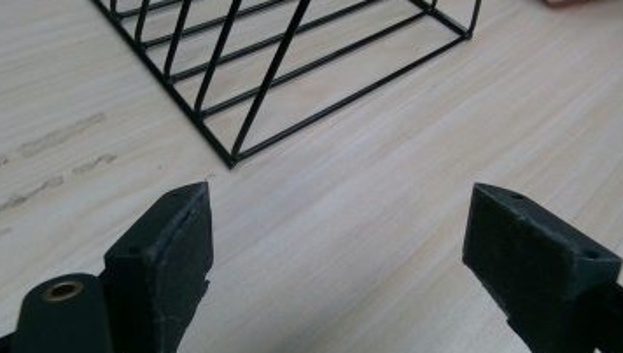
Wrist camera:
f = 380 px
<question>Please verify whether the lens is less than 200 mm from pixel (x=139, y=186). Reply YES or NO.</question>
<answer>YES</answer>
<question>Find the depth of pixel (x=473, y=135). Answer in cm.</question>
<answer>~21.3 cm</answer>
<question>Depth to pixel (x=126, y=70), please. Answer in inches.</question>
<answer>~8.2 in</answer>
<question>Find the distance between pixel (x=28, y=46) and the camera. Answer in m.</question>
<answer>~0.210 m</answer>
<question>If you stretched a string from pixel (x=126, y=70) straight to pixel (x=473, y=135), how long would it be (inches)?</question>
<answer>~7.7 in</answer>
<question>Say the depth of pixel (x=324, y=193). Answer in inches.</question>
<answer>~7.1 in</answer>
